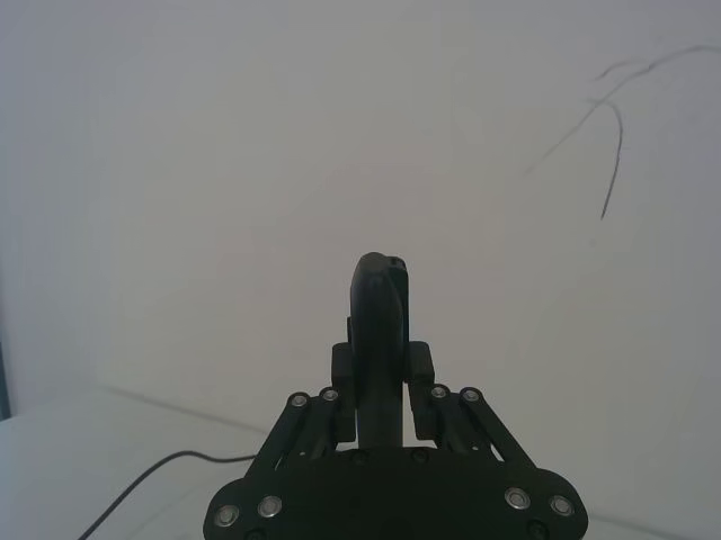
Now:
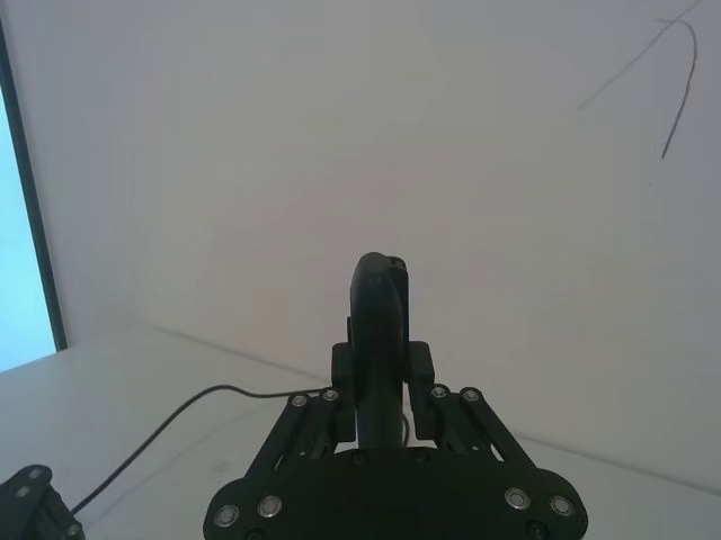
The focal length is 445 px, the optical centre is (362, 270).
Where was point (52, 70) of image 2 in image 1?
[15, 131]
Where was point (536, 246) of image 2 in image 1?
[495, 301]
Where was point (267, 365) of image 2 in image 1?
[232, 426]
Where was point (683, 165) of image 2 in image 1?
[620, 225]
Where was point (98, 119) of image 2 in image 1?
[61, 179]
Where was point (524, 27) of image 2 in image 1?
[473, 102]
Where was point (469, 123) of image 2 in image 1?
[427, 186]
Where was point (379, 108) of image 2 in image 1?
[342, 172]
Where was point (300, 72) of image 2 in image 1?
[266, 138]
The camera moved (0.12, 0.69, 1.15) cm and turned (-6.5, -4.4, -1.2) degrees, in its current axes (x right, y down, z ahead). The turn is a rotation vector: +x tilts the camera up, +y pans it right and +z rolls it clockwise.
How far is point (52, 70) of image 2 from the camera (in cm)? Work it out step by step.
In image 1: (15, 131)
Lens distortion: small
Corrected for the turn = (15, 131) rotated by (6.5, 4.4, 1.2) degrees = (57, 76)
Parallax in y = 76 − 70 = 6 px, too small to triangulate
Depth by eye ≈ 73.1 cm
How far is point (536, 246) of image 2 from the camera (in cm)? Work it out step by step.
In image 1: (495, 301)
Lens distortion: small
Corrected for the turn = (495, 301) rotated by (6.5, 4.4, 1.2) degrees = (533, 254)
Parallax in y = 254 − 246 = 8 px, too small to triangulate
Depth by eye ≈ 44.3 cm
